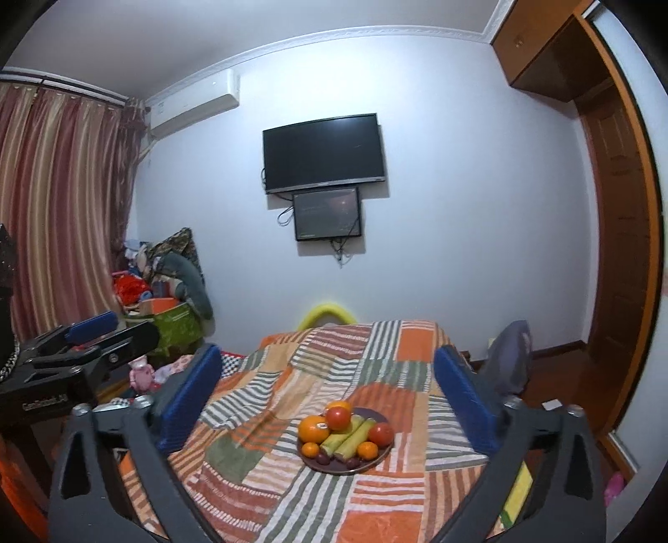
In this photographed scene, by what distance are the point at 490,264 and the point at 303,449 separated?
4.901ft

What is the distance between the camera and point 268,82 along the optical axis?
1.43 meters

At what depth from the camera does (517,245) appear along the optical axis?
1.32 m

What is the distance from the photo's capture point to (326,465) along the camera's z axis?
381 millimetres

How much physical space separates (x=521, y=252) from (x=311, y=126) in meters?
1.54

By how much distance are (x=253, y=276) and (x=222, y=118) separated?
3.938 ft

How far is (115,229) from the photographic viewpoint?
1.55 meters

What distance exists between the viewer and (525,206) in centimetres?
126.2

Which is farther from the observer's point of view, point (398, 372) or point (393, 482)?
point (398, 372)

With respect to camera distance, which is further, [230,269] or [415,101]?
[230,269]

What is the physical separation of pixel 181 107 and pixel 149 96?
62.5 cm

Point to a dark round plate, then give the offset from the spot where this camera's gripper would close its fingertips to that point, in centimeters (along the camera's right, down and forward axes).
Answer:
(334, 471), offset (1.3, 29.8, 22.4)

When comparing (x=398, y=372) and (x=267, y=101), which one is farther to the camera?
(x=267, y=101)

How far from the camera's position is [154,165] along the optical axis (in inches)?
66.92

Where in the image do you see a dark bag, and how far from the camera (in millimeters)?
(514, 355), 1162 millimeters

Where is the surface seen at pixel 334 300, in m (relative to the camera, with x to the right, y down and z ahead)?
(0.047, 0.148, 1.606)

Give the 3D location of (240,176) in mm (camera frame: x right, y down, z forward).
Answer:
(-577, -669, 1579)

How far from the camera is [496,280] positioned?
4.540 ft

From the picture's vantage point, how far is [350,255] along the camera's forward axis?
1538mm
